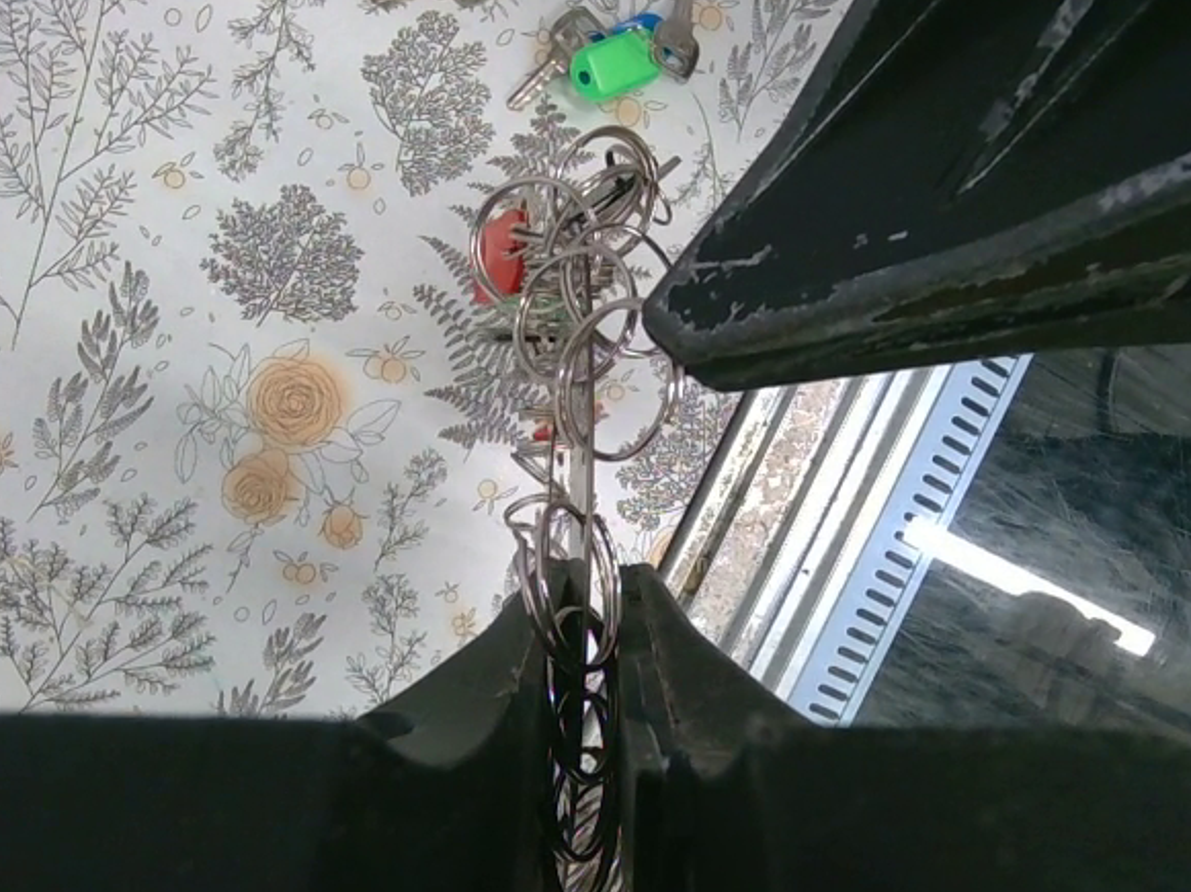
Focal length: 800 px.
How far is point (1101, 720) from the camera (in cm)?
45.2
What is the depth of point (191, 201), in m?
0.322
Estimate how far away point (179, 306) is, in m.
0.326
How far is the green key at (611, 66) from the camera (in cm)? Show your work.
Real span ≈ 3.6 cm
Edge pixels: (575, 81), (649, 52)
Span in pixels = √((649 - 575)² + (81 - 52)²) = 79 px
Distance = focal length × real span / span in pixels = 800 × 3.6 / 79 = 36.5 cm
